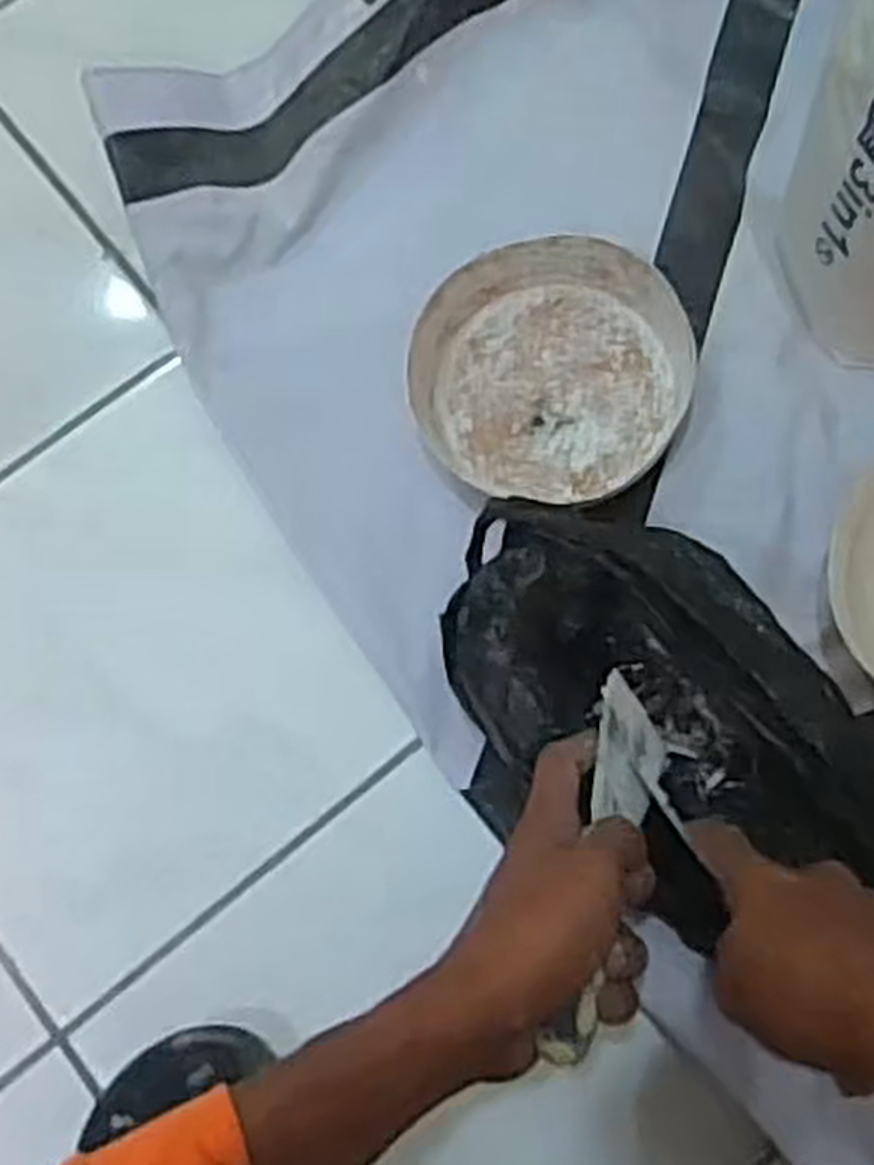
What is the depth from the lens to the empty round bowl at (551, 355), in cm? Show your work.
Edge pixels: (407, 371), (697, 371)
True size parallel to the image plane ≈ 17.9 cm
Size in pixels = 697 - 407 = 290 px
Focal length ≈ 1180 px
Depth = focal length · true size / size in pixels = 1180 · 17.9 / 290 = 72.8 cm
